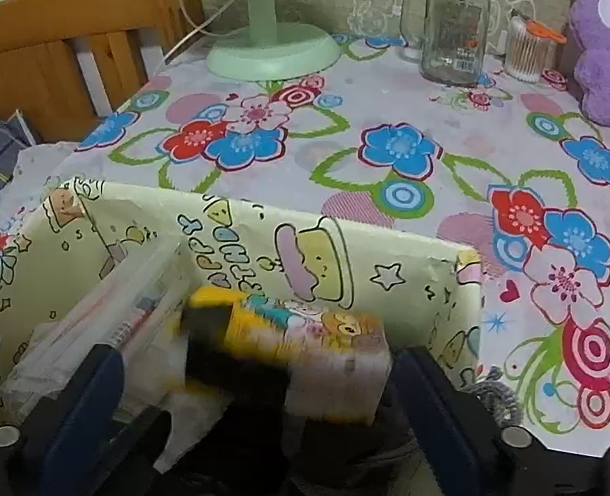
In three-dimensional space, how far apart are pixel [54, 403] and pixel [35, 233] in inches? A rough figure will do.
5 inches.
Taking pixel [600, 334] as the closer one, how much farther is pixel [281, 132] in inches? A rough figure will do.
6 inches.
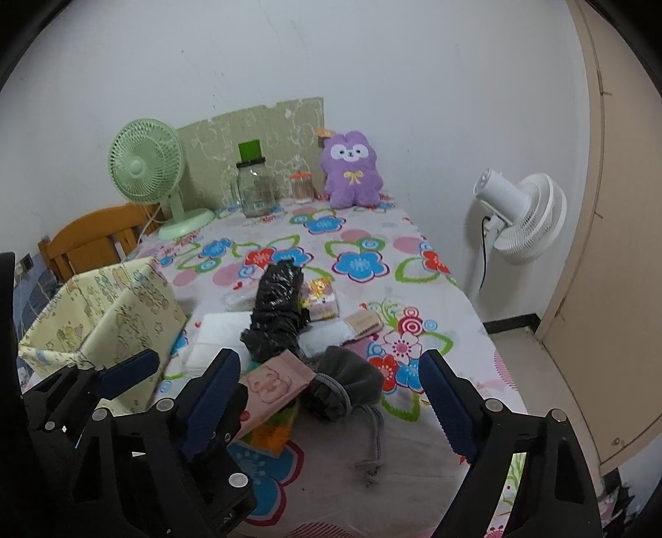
In three-dimensional space, how far apart are pixel [452, 265] and pixel [304, 194] in inches? A rough figure will do.
23 inches.
Taking pixel [208, 349] as the closer one, how much farther is pixel [304, 194] in inches? A rough figure will do.
16 inches.
